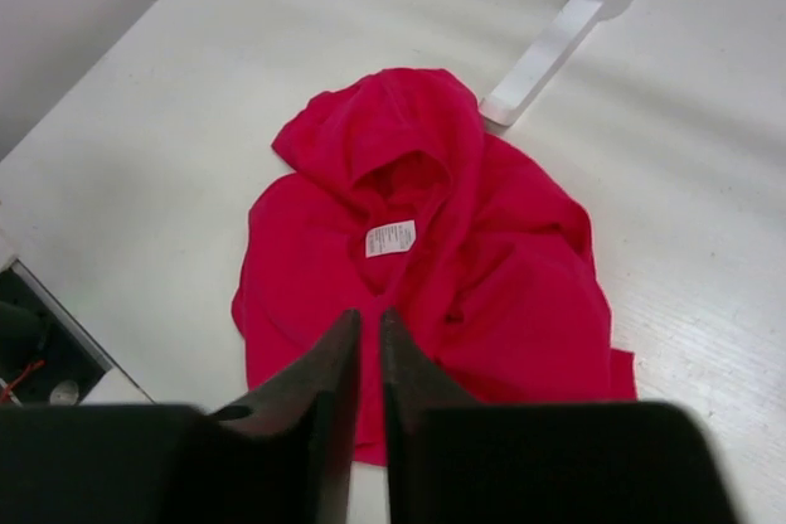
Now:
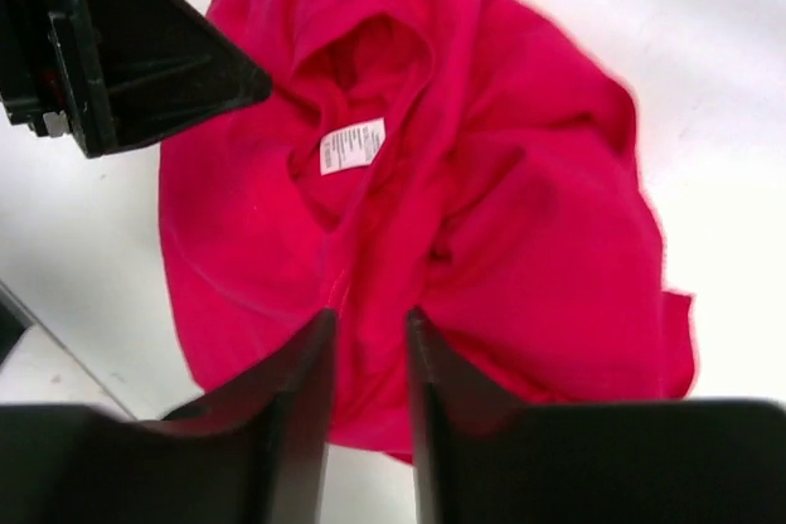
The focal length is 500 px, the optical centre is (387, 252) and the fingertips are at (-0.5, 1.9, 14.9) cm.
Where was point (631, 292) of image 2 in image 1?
[588, 346]
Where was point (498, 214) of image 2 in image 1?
[496, 289]
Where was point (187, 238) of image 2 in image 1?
[265, 295]
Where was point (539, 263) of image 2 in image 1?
[524, 323]
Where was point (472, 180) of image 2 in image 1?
[478, 265]
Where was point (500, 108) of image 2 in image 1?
[497, 217]
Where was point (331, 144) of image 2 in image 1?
[375, 236]
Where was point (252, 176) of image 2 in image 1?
[320, 255]
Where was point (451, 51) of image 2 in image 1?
[464, 177]
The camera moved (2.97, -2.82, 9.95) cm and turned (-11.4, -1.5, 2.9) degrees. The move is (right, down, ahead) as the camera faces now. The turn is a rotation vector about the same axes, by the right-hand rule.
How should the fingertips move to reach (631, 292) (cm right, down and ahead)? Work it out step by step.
Match in image 1: (588, 346)
Lens distortion: small
Without the rotation = (588, 346) rotated by (11.4, 1.5, -2.9) degrees = (602, 235)
Shift in y = 235 - 292 = -57 px
Pixels from centre = 235 - 252 = -17 px
Depth = (focal length * move down - pixels from centre * move ahead) / shift = (500 * (-2.82) - (-17) * 9.95) / (-57) = (-1410 - (-169.15)) / (-57) = -1240.85 / (-57) = 21.8 cm
Right of the camera = (x - centre x) * depth / focal length = (631 - 387) * 21.8 / 500 = 10.6 cm
Down from the camera = (y - centre y) * depth / focal length = (292 - 252) * 21.8 / 500 = 1.7 cm
From the fingertips = (right, down, depth) - fingertips = (10.6, 1.7, 21.8) - (-0.5, 1.9, 14.9) = (11.1, -0.2, 6.9) cm
Is that point where the fingertips would close? no
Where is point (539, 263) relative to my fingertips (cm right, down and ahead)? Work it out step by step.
Match in image 1: (524, 323)
Lens distortion: small
Without the rotation = (524, 323) rotated by (11.4, 1.5, -2.9) degrees = (538, 216)
Shift in y = 216 - 263 = -47 px
Pixels from centre = 216 - 252 = -36 px
Depth = (focal length * move down - pixels from centre * move ahead) / shift = (500 * (-2.82) - (-36) * 9.95) / (-47) = (-1410 - (-358.2)) / (-47) = -1051.8 / (-47) = 22.4 cm
Right of the camera = (x - centre x) * depth / focal length = (539 - 387) * 22.4 / 500 = 6.8 cm
Down from the camera = (y - centre y) * depth / focal length = (263 - 252) * 22.4 / 500 = 0.5 cm
From the fingertips = (right, down, depth) - fingertips = (6.8, 0.5, 22.4) - (-0.5, 1.9, 14.9) = (7.3, -1.4, 7.5) cm
Is that point where the fingertips would close? no
